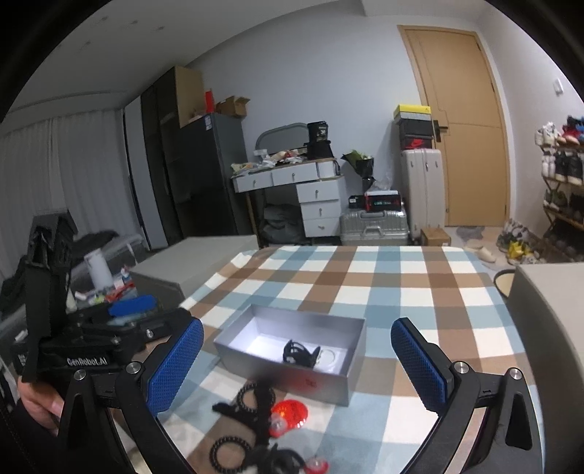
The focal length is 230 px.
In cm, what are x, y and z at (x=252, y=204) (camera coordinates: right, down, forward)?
(-45.9, -49.1, 217.9)

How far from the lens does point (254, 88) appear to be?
193.5 centimetres

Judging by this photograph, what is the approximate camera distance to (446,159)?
162.9cm

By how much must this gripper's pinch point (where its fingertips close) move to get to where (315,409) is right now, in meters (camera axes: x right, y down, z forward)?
(0.018, 0.147, 0.089)

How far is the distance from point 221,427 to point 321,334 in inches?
7.51

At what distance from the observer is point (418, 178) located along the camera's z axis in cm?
137.9

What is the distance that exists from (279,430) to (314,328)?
0.155 meters

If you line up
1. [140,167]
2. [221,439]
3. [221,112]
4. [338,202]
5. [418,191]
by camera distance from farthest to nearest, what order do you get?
1. [140,167]
2. [221,112]
3. [338,202]
4. [418,191]
5. [221,439]

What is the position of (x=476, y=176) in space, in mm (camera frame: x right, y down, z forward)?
(1703, -736, 1559)

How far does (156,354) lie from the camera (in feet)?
0.232

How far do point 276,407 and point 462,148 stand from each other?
2331mm

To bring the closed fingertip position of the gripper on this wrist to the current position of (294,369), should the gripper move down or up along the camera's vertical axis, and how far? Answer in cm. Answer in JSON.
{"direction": "down", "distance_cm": 8.6}

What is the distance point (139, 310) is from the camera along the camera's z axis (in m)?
0.197

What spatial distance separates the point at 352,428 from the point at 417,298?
10.80 inches

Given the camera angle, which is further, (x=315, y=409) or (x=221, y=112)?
(x=221, y=112)

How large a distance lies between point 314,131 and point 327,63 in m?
0.911

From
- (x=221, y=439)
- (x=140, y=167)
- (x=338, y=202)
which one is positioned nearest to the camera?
(x=221, y=439)

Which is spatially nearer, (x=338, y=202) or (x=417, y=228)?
(x=417, y=228)

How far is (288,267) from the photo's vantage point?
611mm

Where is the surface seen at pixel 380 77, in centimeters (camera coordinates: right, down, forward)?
(75.8, -163.8, 150.7)

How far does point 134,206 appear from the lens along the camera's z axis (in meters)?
2.584

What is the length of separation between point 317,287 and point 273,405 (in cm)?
29.5

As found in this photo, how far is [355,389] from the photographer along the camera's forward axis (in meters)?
0.235

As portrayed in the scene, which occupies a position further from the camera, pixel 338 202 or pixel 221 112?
pixel 221 112

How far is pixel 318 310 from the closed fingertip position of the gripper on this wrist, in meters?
0.288

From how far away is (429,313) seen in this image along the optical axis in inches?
12.99

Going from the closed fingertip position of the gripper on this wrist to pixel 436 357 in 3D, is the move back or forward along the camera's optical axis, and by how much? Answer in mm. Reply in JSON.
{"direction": "back", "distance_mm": 60}
